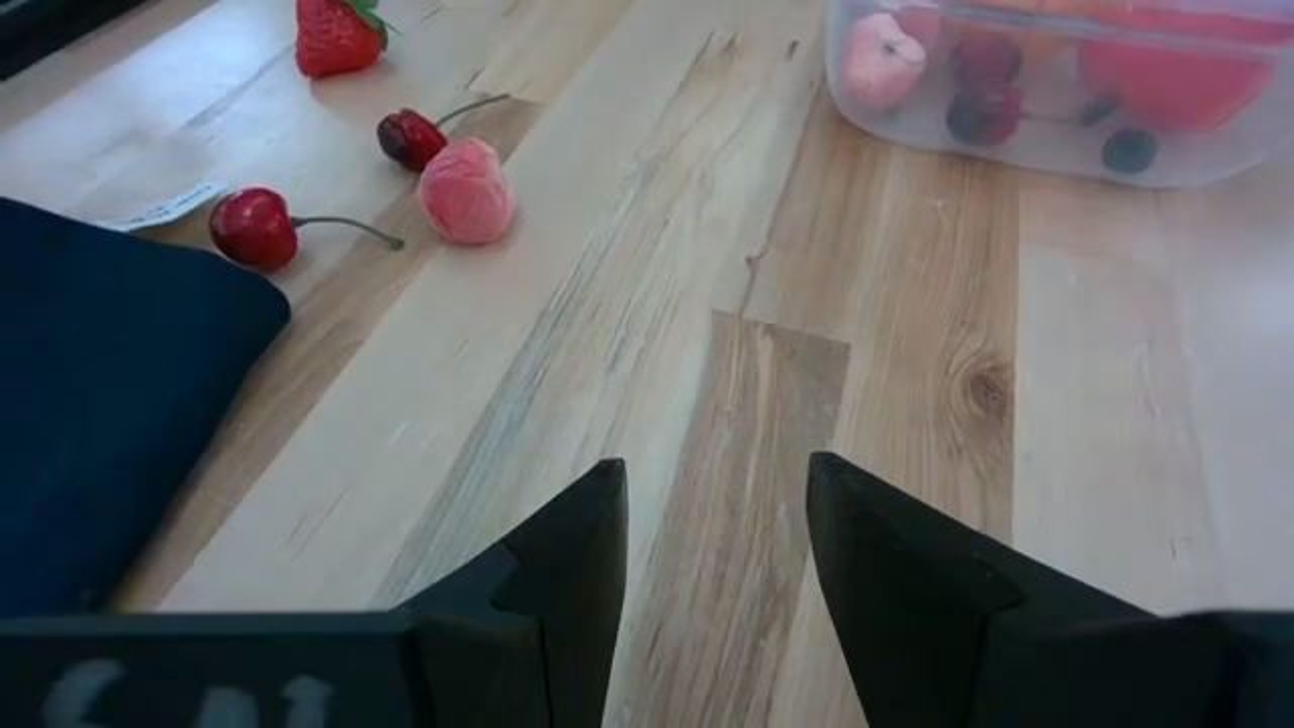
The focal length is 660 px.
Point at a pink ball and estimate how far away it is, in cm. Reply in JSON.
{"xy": [466, 195], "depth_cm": 19.7}
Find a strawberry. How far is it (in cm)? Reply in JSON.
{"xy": [338, 33], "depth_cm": 25.8}
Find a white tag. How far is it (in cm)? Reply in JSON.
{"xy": [172, 209], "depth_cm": 20.9}
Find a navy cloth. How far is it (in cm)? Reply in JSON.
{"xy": [142, 324], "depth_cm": 16.7}
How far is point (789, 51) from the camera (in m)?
0.283
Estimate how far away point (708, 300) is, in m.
0.194
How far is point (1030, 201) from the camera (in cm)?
22.1
